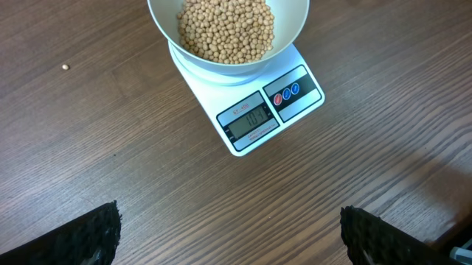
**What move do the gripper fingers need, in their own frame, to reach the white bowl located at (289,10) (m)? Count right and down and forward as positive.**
[0.062, -0.078, 0.244]

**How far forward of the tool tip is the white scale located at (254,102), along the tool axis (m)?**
0.229

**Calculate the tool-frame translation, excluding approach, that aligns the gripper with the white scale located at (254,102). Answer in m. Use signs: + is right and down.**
[0.024, 0.030]

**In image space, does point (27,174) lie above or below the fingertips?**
above

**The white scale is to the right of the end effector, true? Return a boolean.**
true

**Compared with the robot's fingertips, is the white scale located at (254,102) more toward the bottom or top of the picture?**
top

